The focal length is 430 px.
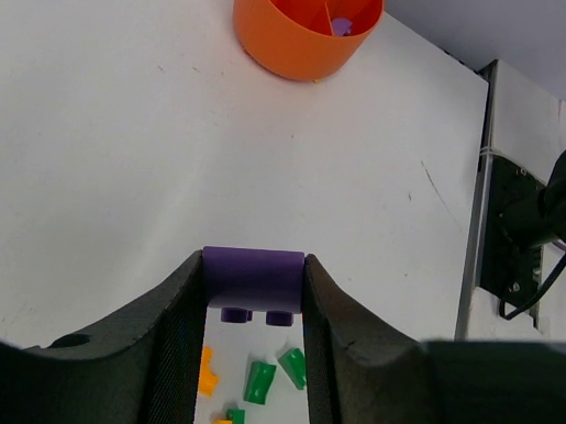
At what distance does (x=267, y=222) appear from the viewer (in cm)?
41.8

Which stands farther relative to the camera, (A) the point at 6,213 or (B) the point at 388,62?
(B) the point at 388,62

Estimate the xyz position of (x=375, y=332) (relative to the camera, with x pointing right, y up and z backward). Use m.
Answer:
(0.017, -0.023, -0.082)

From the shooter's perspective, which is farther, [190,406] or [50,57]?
[50,57]

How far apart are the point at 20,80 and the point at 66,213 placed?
129mm

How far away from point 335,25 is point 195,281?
419 millimetres

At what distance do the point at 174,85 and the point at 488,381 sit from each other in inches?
17.23

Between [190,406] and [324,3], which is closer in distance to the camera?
[190,406]

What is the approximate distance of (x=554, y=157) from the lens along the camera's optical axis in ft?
2.113

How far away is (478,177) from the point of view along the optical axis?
574 millimetres

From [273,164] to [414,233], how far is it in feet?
0.596

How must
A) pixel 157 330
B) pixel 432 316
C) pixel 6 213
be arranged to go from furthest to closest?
pixel 432 316 > pixel 6 213 > pixel 157 330

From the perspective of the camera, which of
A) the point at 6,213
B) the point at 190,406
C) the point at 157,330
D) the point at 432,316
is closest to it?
the point at 157,330

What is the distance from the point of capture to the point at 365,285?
17.31 inches

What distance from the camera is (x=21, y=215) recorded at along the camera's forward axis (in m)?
0.330

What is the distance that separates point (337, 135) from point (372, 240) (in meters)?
0.125

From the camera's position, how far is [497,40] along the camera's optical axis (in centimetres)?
64.9

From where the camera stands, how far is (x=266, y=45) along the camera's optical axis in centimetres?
43.9

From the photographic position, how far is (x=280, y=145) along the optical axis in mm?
455

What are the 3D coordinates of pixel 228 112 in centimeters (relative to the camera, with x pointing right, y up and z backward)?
(-5.7, 10.3, -44.2)

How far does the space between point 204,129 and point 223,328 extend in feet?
0.634

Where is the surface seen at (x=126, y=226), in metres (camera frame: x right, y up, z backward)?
(-0.133, -0.013, -0.362)

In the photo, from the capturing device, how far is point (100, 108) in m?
0.387
